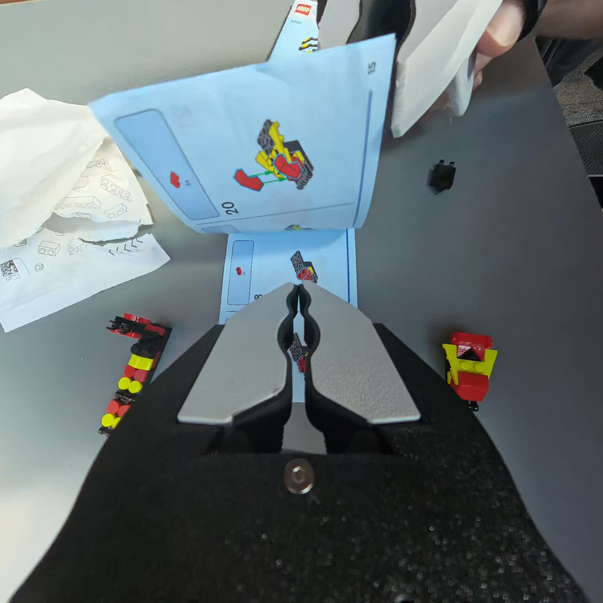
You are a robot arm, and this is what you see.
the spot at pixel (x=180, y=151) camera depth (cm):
11.3
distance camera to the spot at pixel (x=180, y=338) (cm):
18.9
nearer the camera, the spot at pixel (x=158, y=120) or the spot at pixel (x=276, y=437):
spot at pixel (x=158, y=120)
